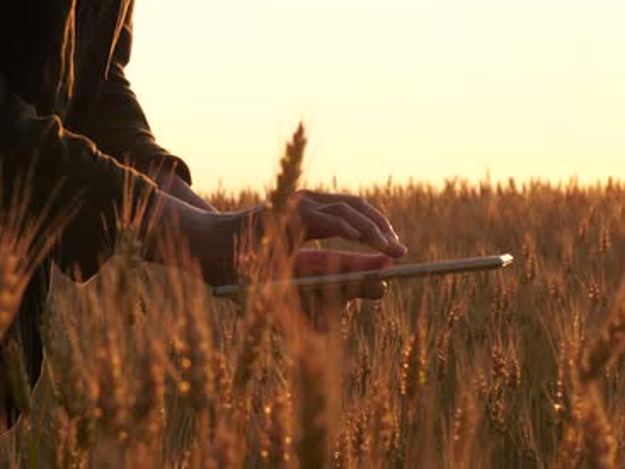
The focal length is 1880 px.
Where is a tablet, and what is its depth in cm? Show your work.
Pixel: (384, 275)
Opposite edges: (213, 292), (513, 258)
Apparent span = sqrt((513 - 213)^2 + (292 - 258)^2) = 302 px
Actual span: about 23.0 cm
Depth = focal length * actual span / apparent span = 1880 * 23.0 / 302 = 143.2 cm
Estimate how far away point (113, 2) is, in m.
1.77
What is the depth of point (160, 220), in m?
1.46
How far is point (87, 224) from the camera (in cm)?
146.0
